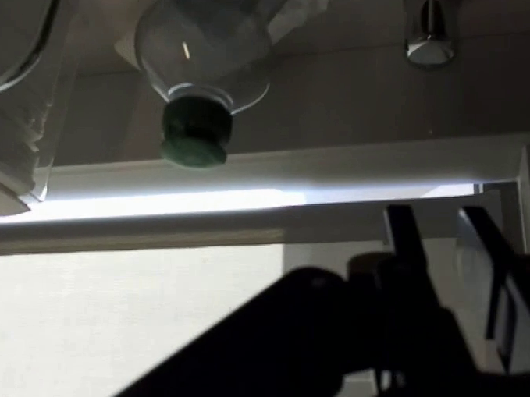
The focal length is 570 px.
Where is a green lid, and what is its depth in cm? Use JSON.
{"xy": [196, 117], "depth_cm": 23.6}
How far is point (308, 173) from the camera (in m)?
0.549
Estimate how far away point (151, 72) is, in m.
0.253
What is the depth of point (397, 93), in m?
0.518
